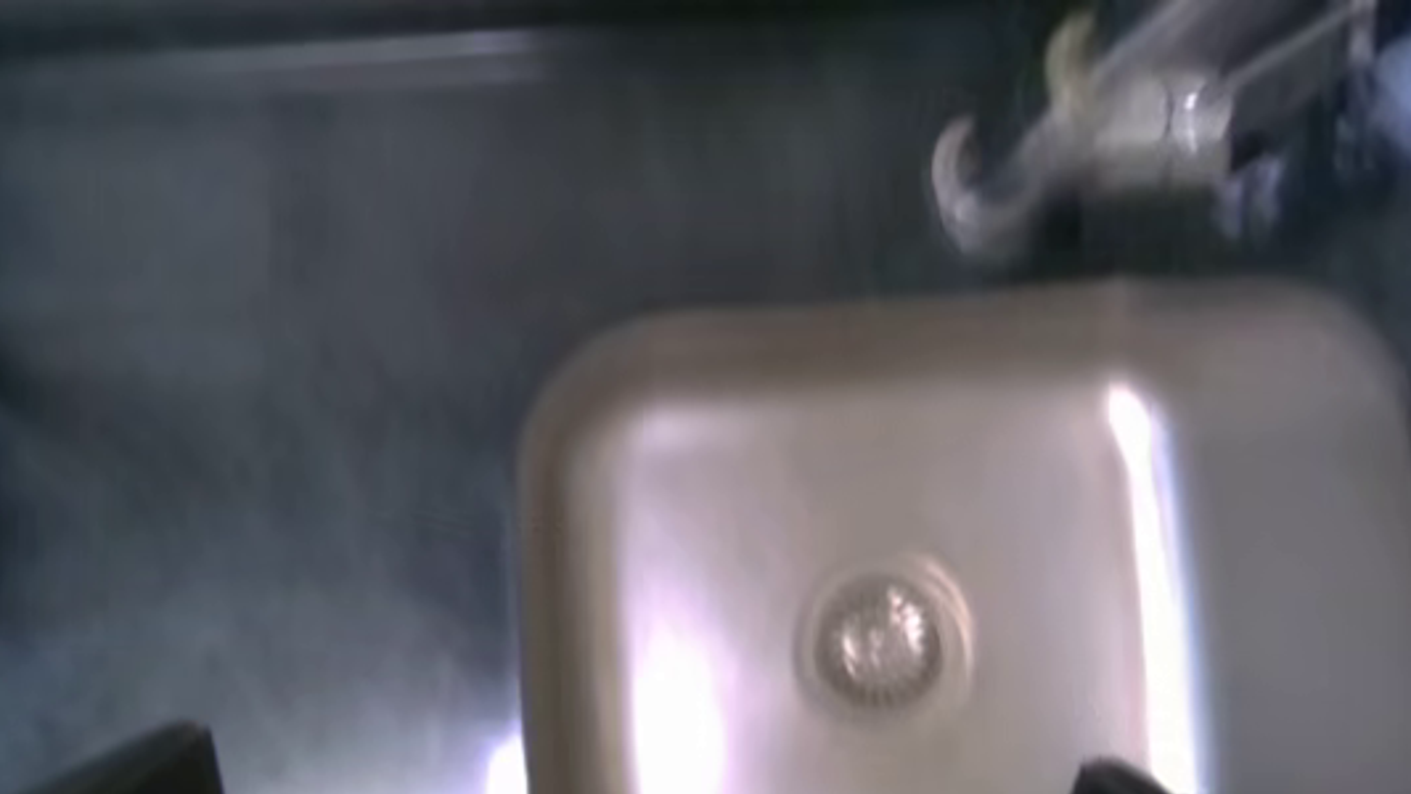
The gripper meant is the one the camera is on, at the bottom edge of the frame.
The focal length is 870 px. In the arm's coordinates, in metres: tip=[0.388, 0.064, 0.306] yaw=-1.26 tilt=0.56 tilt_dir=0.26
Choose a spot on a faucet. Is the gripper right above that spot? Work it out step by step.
Faucet: at (1121, 120)
Spot straight below the gripper: (623, 600)
Gap right in the image ≈ 0.203 m
Gap up in the image ≈ 0.208 m
Image right, in the arm's axes = (cos(yaw), sin(yaw)) = (cos(-1.26), sin(-1.26)) = (0.306, -0.952)
Image up, in the arm's axes = (-sin(yaw), cos(yaw)) = (0.952, 0.306)
Move = gap right * image right + gap up * image up = 0.203 * (0.306, -0.952) + 0.208 * (0.952, 0.306) = (0.260, -0.130) m
Goal = tip + move = (0.388, 0.064) + (0.260, -0.130) = (0.648, -0.066) m
Distance to move = sqrt(0.260^2 + (-0.130)^2) = 0.291 m
Lined up (within 0.02 m)? 0.291 >= 0.02, so no
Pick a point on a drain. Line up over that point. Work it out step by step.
Drain: at (882, 636)
Spot straight below the gripper: (623, 600)
Gap right in the image ≈ 0.119 m
Gap up in the image ≈ -0.014 m
Image right, in the arm's axes = (cos(yaw), sin(yaw)) = (cos(-1.26), sin(-1.26)) = (0.306, -0.952)
Image up, in the arm's axes = (-sin(yaw), cos(yaw)) = (0.952, 0.306)
Move = gap right * image right + gap up * image up = 0.119 * (0.306, -0.952) + (-0.014) * (0.952, 0.306) = (0.023, -0.118) m
Goal = tip + move = (0.388, 0.064) + (0.023, -0.118) = (0.411, -0.054) m
Distance to move = sqrt(0.023^2 + (-0.118)^2) = 0.120 m
Lined up already (within 0.02 m)? 0.120 >= 0.02, so no
